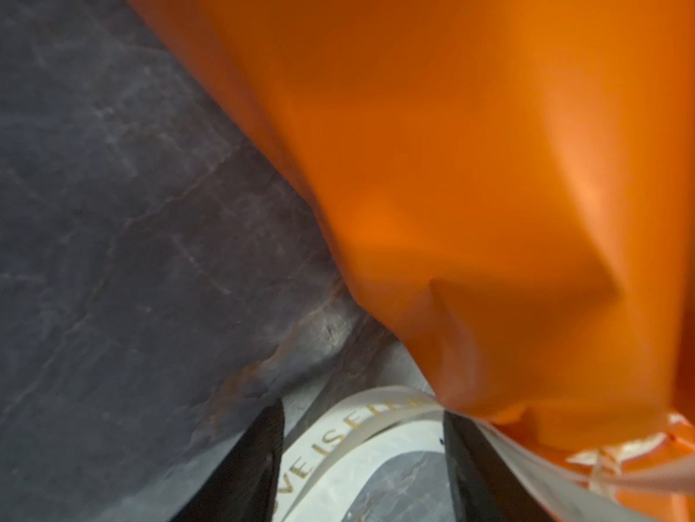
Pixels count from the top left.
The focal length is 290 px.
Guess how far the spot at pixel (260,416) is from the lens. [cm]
Around 8.8cm.
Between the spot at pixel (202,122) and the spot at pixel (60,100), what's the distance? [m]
Around 0.029m.
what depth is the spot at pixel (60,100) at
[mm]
Somewhere near 69mm.
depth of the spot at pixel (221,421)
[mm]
Roughly 99mm from the viewpoint.
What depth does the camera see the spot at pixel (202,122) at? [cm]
Approximately 8.0cm.
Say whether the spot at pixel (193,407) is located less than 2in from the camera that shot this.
No
